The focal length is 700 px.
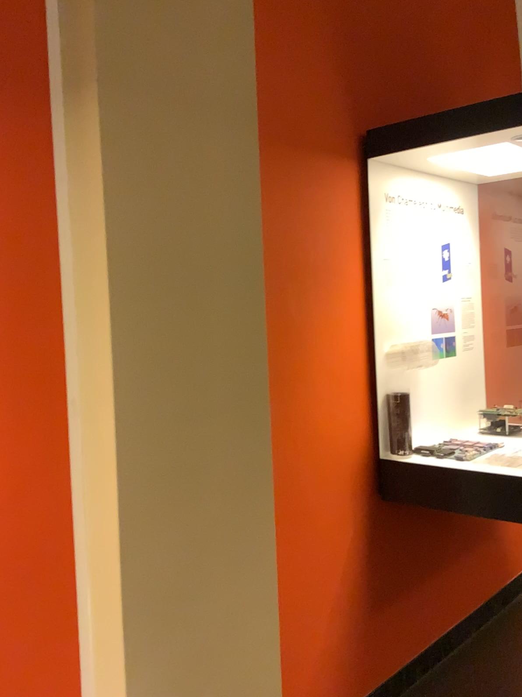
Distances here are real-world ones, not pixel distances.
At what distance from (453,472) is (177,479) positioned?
1052mm

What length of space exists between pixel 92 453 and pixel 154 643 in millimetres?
471

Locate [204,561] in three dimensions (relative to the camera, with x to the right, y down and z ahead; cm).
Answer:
(-14, 53, 177)

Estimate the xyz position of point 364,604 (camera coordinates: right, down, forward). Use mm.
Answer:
(364, 896, 2499)

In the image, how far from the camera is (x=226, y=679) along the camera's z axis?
6.01 ft

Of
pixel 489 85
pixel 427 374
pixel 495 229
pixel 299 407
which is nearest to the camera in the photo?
pixel 299 407

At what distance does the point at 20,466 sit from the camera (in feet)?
4.99

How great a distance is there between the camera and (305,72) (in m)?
2.26

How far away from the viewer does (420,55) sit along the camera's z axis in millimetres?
2810

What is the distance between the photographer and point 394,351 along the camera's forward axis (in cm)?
263

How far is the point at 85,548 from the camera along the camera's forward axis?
5.37ft

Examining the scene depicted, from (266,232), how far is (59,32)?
81 centimetres

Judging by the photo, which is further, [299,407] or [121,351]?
[299,407]

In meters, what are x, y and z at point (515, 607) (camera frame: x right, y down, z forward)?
(1.18, 1.19, 3.28)

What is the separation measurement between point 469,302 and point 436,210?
491 mm

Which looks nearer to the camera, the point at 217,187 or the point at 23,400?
the point at 23,400

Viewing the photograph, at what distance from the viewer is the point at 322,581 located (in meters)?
2.31

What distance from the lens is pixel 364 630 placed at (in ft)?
8.20

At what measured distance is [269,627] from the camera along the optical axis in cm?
195

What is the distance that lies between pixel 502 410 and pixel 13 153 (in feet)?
7.19

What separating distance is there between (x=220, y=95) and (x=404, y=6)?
1323 mm

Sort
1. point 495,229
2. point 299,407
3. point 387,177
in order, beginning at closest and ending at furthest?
1. point 299,407
2. point 387,177
3. point 495,229

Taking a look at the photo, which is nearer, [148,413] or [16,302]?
[16,302]
